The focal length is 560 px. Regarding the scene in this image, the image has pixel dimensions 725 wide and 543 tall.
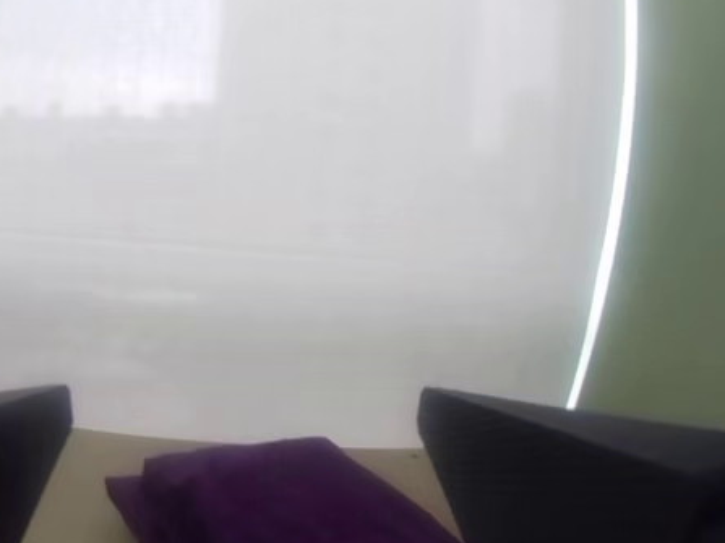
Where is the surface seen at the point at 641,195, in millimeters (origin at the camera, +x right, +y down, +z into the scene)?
(431, -110, 770)

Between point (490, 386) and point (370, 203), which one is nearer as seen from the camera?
point (370, 203)

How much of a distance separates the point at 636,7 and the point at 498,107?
314 mm

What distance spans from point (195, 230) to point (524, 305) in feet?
1.58

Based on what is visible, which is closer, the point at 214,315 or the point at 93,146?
the point at 93,146

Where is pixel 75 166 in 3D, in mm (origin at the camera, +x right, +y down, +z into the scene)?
(-358, -135, 627)

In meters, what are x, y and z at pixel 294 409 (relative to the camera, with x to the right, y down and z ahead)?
(-0.094, 0.198, 0.779)

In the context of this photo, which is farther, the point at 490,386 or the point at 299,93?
the point at 490,386

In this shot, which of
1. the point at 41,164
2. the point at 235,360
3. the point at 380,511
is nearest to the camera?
the point at 380,511

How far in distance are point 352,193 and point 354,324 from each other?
0.18 metres

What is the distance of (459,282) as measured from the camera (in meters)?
0.78

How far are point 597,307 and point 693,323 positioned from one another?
203 millimetres

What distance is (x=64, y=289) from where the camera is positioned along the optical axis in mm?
666

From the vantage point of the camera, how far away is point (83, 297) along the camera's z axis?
67.6 centimetres

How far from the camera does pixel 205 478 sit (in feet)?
1.37

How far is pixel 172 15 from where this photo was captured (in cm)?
60.5

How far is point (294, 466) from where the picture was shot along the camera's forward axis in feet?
1.67

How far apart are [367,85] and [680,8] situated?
483 millimetres

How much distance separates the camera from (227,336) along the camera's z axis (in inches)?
28.78

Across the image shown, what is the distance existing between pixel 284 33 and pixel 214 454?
1.620ft

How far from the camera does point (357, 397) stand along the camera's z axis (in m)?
0.79

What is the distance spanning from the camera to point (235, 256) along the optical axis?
0.70 m

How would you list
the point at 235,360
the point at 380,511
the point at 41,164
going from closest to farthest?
the point at 380,511, the point at 41,164, the point at 235,360
